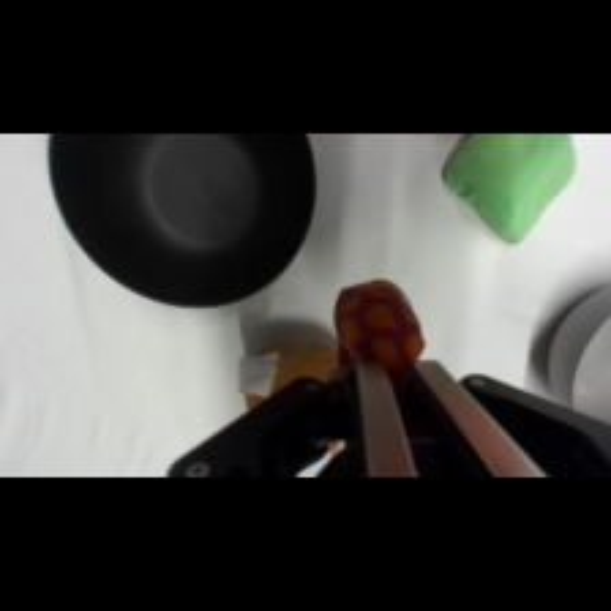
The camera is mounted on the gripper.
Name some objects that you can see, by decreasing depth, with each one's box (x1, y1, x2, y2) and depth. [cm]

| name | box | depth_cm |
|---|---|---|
| white round container | [548, 286, 611, 409] | 31.0 |
| black bowl | [49, 134, 316, 308] | 28.7 |
| green cloth | [445, 134, 576, 243] | 26.5 |

